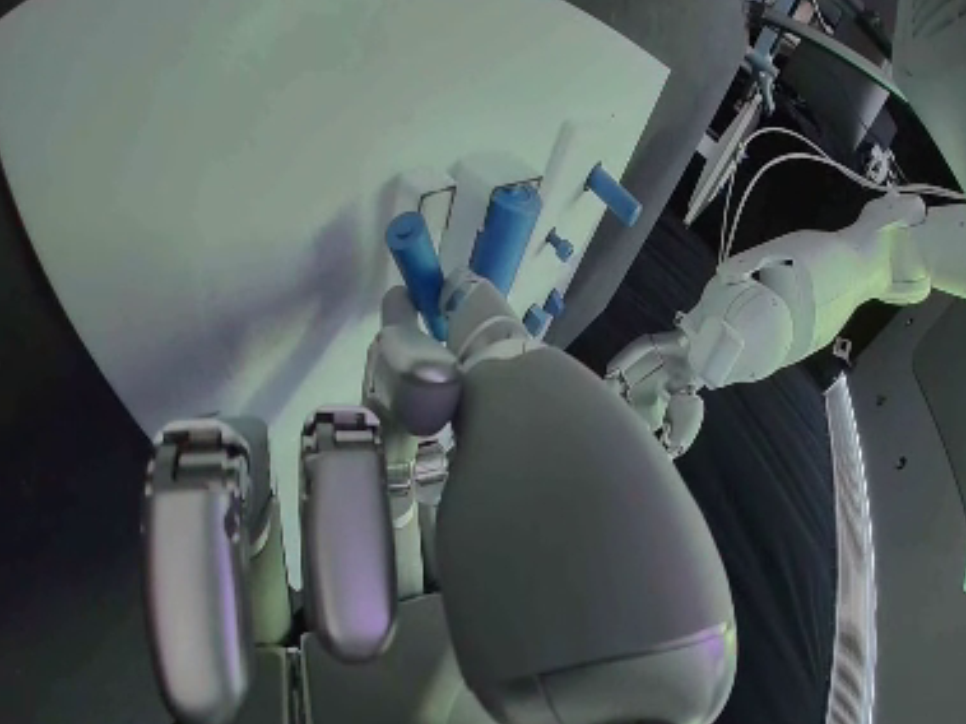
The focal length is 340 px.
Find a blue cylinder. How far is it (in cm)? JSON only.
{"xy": [511, 212], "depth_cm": 13.6}
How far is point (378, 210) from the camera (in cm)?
11.7
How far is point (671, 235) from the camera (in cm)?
191.6
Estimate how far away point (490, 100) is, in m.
0.122
